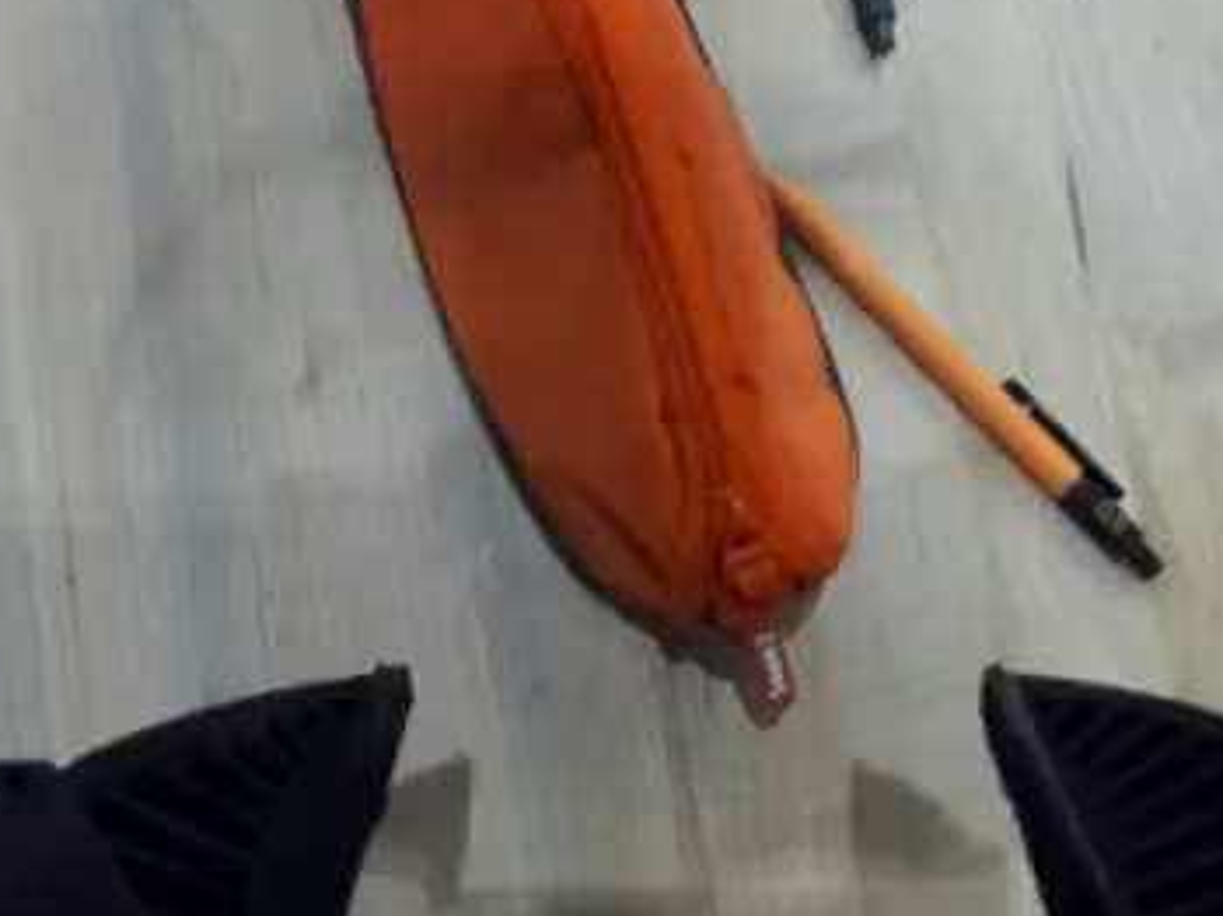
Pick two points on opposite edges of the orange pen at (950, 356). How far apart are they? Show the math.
Actual span: about 14.6 cm
Edge pixels: (772, 178), (1162, 568)
Span in pixels = sqrt((1162 - 772)^2 + (568 - 178)^2) = 552 px
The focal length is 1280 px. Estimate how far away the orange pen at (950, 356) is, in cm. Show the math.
Depth = focal length * actual span / span in pixels = 1280 * 14.6 / 552 = 33.9 cm
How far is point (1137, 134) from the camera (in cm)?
36.0
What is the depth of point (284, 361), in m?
0.32
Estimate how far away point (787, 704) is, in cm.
30.0
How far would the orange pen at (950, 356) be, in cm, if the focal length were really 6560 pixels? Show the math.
Depth = focal length * actual span / span in pixels = 6560 * 14.6 / 552 = 173.5 cm
